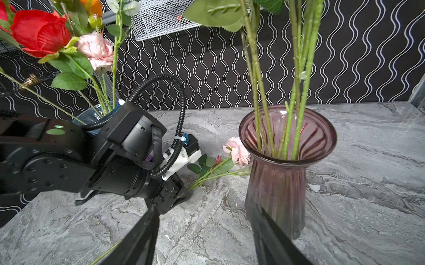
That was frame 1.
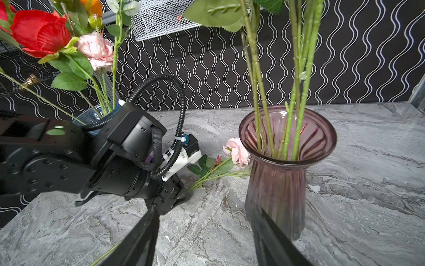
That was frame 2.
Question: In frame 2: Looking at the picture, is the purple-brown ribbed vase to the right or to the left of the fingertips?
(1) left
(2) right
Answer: 2

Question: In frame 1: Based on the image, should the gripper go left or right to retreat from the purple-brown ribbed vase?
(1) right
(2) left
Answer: 2

